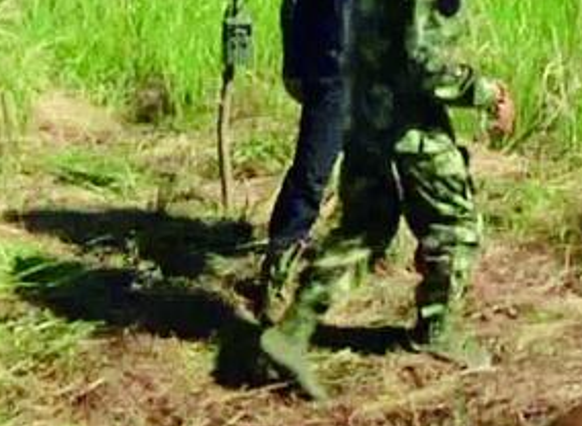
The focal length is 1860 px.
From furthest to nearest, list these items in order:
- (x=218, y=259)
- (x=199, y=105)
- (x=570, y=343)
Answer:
(x=199, y=105), (x=218, y=259), (x=570, y=343)

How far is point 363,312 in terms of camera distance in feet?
19.0

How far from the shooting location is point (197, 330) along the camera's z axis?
5.68 meters

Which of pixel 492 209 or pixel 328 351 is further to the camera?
pixel 492 209

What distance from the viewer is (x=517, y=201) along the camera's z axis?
651 centimetres

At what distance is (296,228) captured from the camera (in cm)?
598

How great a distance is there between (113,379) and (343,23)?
4.67 ft

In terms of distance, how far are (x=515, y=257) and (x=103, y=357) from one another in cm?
149

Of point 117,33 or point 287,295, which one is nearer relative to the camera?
point 287,295

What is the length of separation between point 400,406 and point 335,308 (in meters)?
0.54

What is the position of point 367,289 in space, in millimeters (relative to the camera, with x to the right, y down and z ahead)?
(245, 245, 5910)

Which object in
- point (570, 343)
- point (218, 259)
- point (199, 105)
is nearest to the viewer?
point (570, 343)

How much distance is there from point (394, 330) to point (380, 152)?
2.25ft

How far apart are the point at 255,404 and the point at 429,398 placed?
1.55 feet

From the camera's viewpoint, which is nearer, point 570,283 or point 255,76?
point 570,283

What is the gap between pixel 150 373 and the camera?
17.1 ft

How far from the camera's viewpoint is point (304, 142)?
6010 mm

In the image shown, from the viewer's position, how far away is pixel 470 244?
516 centimetres

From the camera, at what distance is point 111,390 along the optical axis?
5054mm

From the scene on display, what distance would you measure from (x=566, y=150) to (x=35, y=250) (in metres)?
2.06

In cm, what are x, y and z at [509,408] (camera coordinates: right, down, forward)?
(56, 51, 478)

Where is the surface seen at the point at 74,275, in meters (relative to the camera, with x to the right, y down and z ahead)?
(-0.70, 0.20, 6.05)

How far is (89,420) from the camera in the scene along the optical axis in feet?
16.0
